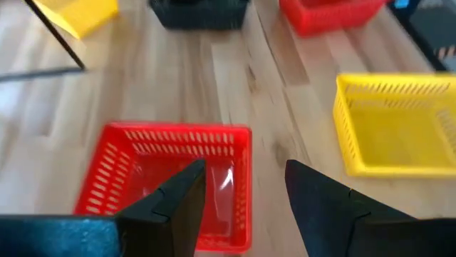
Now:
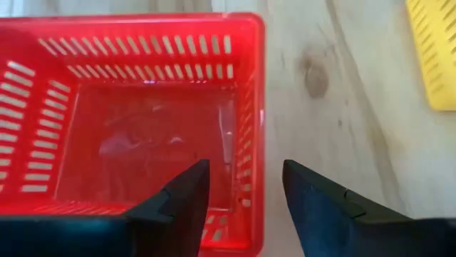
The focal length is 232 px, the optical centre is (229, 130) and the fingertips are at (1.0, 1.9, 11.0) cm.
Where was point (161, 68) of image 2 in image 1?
[190, 148]
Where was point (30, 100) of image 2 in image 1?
[113, 164]
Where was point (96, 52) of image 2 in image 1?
[156, 138]
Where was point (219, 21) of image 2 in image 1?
[226, 128]
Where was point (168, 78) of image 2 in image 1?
[194, 153]
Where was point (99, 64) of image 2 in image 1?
[153, 144]
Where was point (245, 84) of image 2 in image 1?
[240, 159]
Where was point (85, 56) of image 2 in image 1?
[146, 140]
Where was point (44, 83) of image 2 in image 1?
[119, 154]
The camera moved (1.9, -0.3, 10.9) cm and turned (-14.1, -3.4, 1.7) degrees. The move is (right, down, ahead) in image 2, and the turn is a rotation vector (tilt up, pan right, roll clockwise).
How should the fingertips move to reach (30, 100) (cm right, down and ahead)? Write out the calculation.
In image 1: (113, 164)
Lens distortion: small
With the camera's turn undone = (113, 164) rotated by (14.1, 3.4, -1.7) degrees = (131, 110)
Parallax in x = 131 - 30 = 101 px
Pixels from centre = 131 - 229 = -98 px
Depth = (focal length * move right - pixels from centre * move ahead) / parallax = (232 * 1.9 - (-98) * 10.9) / 101 = (440.8 - (-1068.2)) / 101 = 1509 / 101 = 14.9 cm
Right of the camera ≈ -13.0 cm
Down from the camera ≈ -2.0 cm
From the fingertips = (right, down, depth) - fingertips = (-13.0, -2.0, 14.9) - (1.0, 1.9, 11.0) = (-14.0, -3.9, 3.9) cm
Between the fingers? no
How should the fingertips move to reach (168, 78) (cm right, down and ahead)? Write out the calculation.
In image 1: (194, 153)
Lens distortion: small
With the camera's turn undone = (194, 153) rotated by (14.1, 3.4, -1.7) degrees = (208, 96)
Parallax in x = 208 - 168 = 40 px
Pixels from centre = 208 - 229 = -21 px
Depth = (focal length * move right - pixels from centre * move ahead) / parallax = (232 * 1.9 - (-21) * 10.9) / 40 = (440.8 - (-228.9)) / 40 = 669.7 / 40 = 16.7 cm
Right of the camera = (x - centre x) * depth / focal length = (168 - 229) * 16.7 / 232 = -4.4 cm
Down from the camera = (y - centre y) * depth / focal length = (78 - 130) * 16.7 / 232 = -3.7 cm
From the fingertips = (right, down, depth) - fingertips = (-4.4, -3.7, 16.7) - (1.0, 1.9, 11.0) = (-5.4, -5.6, 5.7) cm
Between the fingers? no
